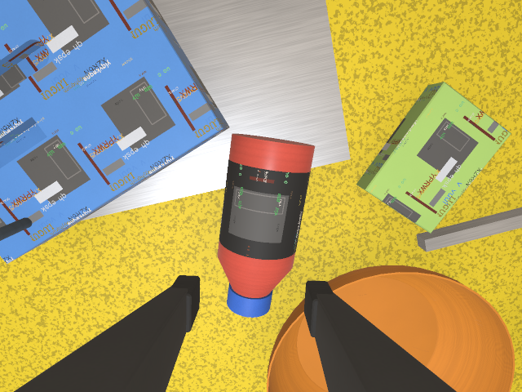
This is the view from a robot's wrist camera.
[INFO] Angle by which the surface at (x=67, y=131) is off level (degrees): 0
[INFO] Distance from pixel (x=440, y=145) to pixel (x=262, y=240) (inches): 5.0
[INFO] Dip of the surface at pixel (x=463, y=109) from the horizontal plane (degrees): 0
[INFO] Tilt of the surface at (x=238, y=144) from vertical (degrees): 36
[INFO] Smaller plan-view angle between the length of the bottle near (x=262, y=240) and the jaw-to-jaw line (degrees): 84
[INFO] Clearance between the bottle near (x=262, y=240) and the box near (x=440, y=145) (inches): 1.6
